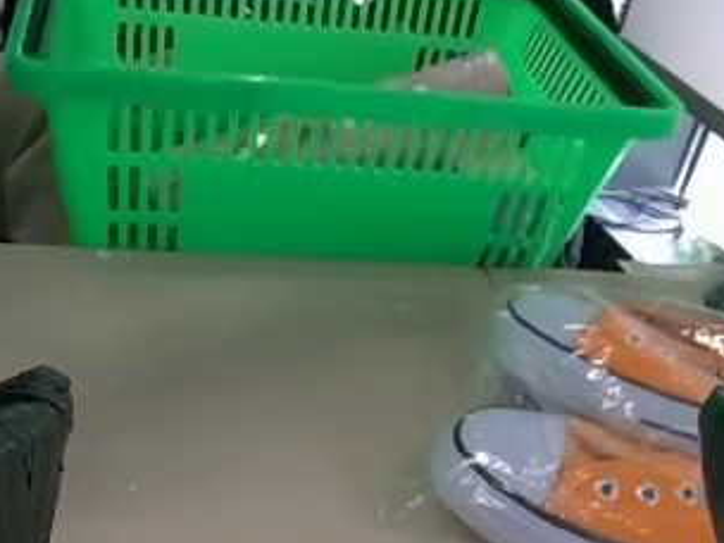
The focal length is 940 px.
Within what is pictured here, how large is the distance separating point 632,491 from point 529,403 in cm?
7.7

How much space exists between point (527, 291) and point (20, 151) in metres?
0.505

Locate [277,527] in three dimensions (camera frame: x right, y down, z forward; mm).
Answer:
(-37, 113, 406)

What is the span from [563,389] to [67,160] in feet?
0.981

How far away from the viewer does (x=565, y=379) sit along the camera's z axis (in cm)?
46.0

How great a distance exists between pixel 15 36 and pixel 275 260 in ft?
0.662

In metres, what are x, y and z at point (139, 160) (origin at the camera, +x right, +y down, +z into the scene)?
(-0.128, -0.064, 0.538)

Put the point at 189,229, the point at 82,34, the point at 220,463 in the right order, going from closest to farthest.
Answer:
the point at 220,463 < the point at 189,229 < the point at 82,34

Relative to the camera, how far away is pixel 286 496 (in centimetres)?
42.3

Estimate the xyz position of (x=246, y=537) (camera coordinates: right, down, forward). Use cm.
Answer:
(-5.0, 11.5, 39.9)

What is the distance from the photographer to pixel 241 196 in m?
0.566

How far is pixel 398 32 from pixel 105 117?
363 mm

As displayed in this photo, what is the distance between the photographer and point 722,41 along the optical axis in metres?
1.234

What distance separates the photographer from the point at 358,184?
22.73 inches

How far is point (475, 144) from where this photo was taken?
1.895 ft

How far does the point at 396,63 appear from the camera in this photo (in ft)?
2.709

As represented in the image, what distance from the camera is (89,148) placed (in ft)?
1.725

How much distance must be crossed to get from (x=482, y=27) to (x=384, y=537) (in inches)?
20.97

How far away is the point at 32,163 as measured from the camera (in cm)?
78.1

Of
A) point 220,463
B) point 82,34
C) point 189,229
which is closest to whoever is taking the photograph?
point 220,463

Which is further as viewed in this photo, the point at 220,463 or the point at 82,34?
the point at 82,34

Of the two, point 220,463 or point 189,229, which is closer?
point 220,463
